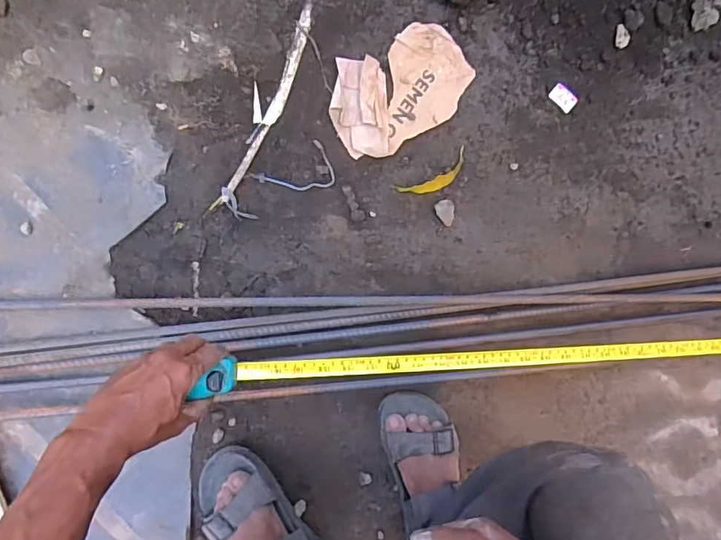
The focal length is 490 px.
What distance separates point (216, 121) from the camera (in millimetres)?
680

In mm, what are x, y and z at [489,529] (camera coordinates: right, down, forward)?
(84, 169, 315)

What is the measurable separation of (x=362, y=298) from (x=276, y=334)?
140 mm

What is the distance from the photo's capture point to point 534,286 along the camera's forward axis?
79.2cm

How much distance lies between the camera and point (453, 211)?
2.448ft

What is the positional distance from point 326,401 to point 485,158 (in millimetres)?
455

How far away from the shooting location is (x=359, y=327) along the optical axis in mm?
747

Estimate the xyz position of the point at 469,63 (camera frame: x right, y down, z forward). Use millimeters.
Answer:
(169, -319, 748)

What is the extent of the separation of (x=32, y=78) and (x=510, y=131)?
0.69 m

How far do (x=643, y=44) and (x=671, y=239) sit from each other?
32.3 centimetres

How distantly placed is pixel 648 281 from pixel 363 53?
589mm

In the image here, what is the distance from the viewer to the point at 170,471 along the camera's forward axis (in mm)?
704

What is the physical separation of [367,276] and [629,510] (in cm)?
47.5

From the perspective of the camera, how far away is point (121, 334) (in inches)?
27.34

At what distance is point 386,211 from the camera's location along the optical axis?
0.75 m

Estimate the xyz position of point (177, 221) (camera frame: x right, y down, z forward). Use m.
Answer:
(-0.266, -0.071, 0.705)

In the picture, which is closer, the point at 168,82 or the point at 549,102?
the point at 168,82

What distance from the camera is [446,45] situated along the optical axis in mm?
730

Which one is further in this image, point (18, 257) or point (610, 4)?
point (610, 4)

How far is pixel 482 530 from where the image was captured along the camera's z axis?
314 mm

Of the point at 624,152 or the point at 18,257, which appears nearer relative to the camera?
the point at 18,257
